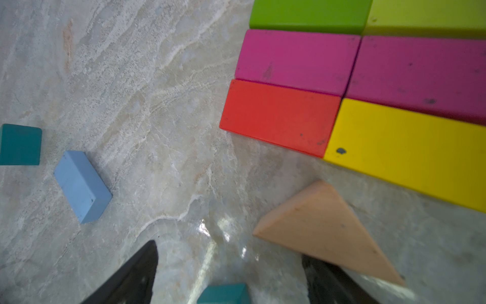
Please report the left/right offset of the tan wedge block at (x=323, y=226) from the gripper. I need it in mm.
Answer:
Right 38 millimeters.
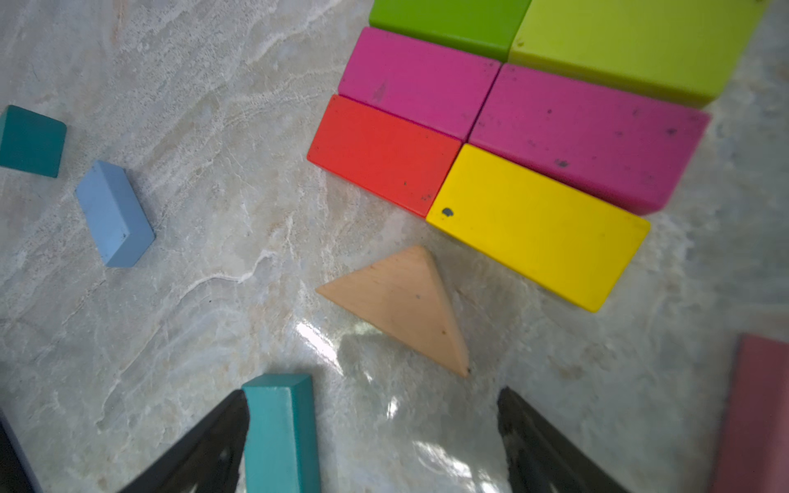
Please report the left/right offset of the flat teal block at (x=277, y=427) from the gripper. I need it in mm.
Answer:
Left 43 millimeters.
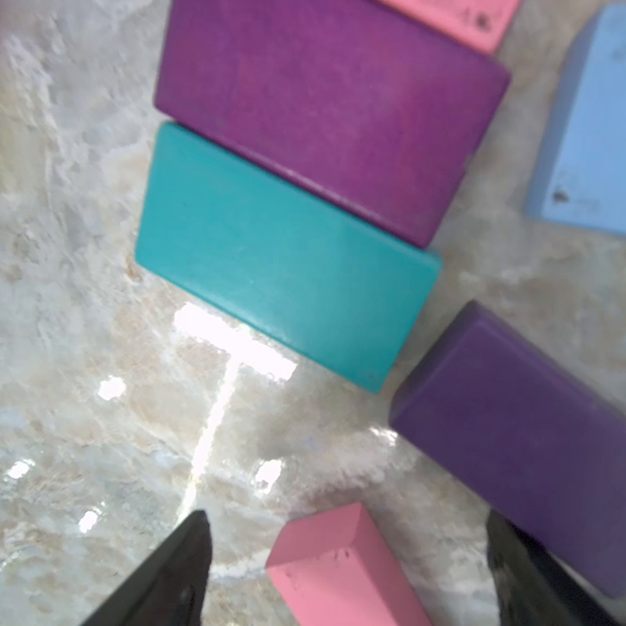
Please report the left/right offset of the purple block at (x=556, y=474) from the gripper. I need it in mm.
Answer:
Right 40 millimeters.
